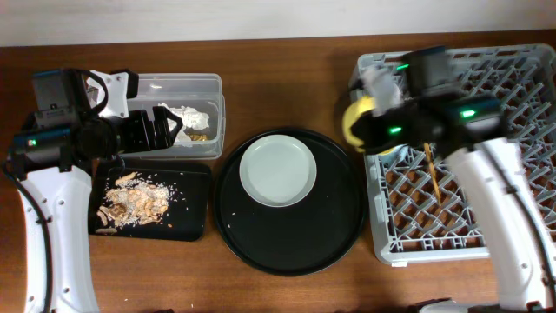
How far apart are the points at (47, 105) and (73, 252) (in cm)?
20.0
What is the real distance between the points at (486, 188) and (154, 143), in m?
0.47
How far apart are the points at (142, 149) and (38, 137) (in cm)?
17.5
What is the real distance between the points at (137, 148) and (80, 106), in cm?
11.4
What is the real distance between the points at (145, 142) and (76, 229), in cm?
20.4
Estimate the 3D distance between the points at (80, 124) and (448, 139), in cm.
44.3
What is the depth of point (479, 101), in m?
0.46
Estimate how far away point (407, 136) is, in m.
0.58
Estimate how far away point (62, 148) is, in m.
0.45
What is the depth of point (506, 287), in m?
0.42
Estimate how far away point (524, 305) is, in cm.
39.3
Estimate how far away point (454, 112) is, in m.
0.45
